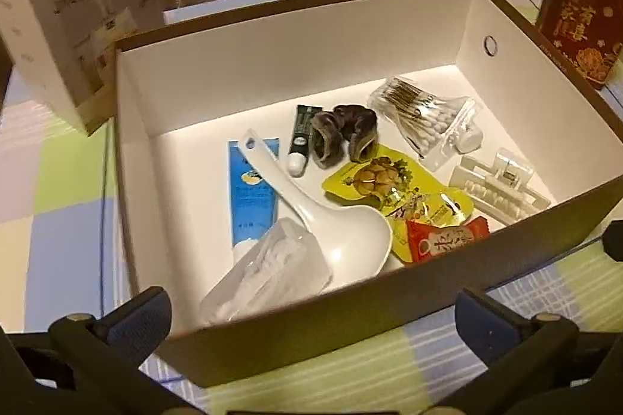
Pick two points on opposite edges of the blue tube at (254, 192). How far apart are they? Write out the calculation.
True size ~ 3.7 cm
Edge pixels: (229, 194), (275, 192)
Size in the image = sqrt((275 - 229)**2 + (194 - 192)**2) = 46 px
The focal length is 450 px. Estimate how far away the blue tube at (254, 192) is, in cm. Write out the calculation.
Distance = focal length * true size / size in the image = 450 * 3.7 / 46 = 36.2 cm
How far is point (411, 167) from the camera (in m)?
0.37
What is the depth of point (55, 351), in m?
0.08
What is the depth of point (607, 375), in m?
0.06
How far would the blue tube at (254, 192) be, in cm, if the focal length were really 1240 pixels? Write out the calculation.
Distance = focal length * true size / size in the image = 1240 * 3.7 / 46 = 99.7 cm
